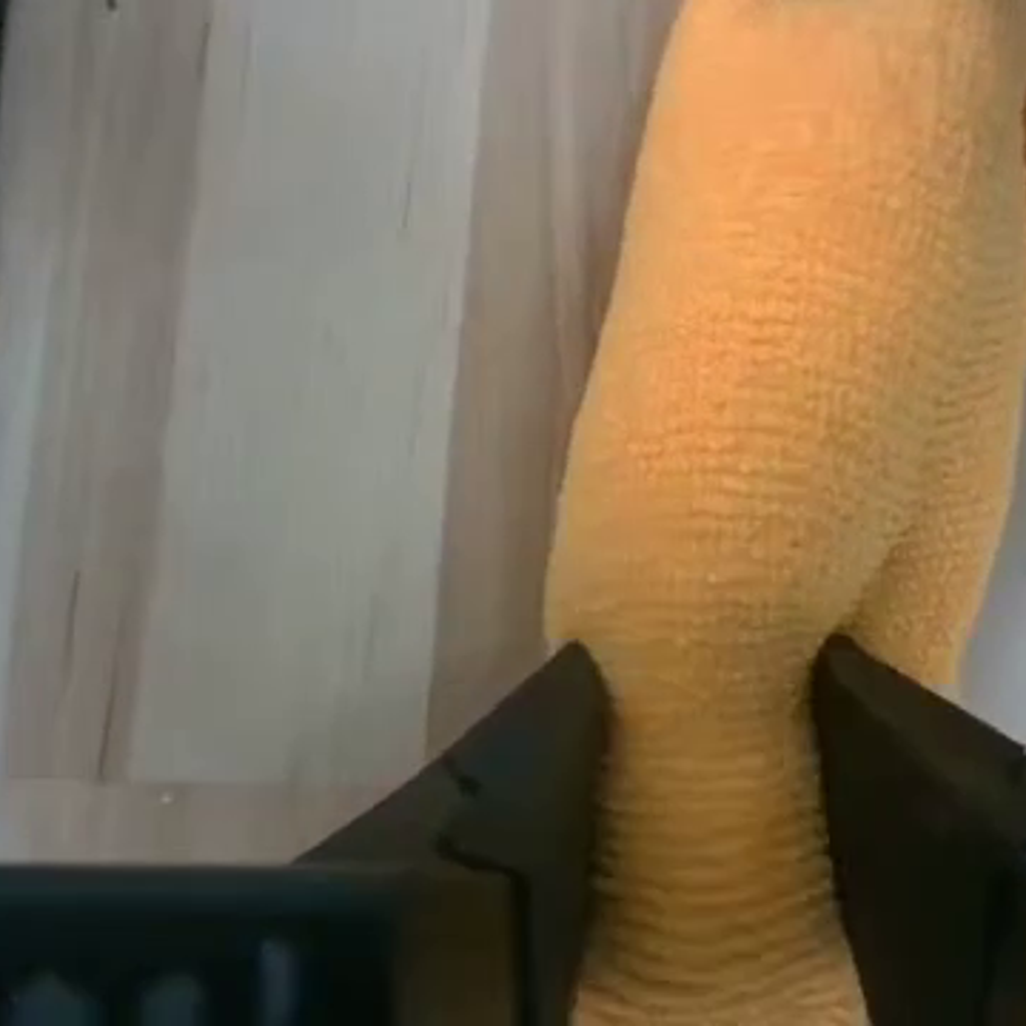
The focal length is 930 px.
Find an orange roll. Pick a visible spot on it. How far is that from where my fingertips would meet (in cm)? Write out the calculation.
Where the fingertips would meet: pixel (694, 674), depth ≈ 10.9 cm
Orange roll: pixel (708, 582), depth ≈ 9.3 cm
Forward = object depth - fingertip depth = 9.3 - 10.9 = -1.6 cm
Right of the fingertips ≈ 0.0 cm
Down from the fingertips ≈ -1.2 cm
Distance = √(forward² + right² + down²) = √((-1.6)² + 0.0² + (-1.2)²) = 2.0 cm
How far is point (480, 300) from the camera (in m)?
0.11
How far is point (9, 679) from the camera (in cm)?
9.6
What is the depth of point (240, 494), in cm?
10.0
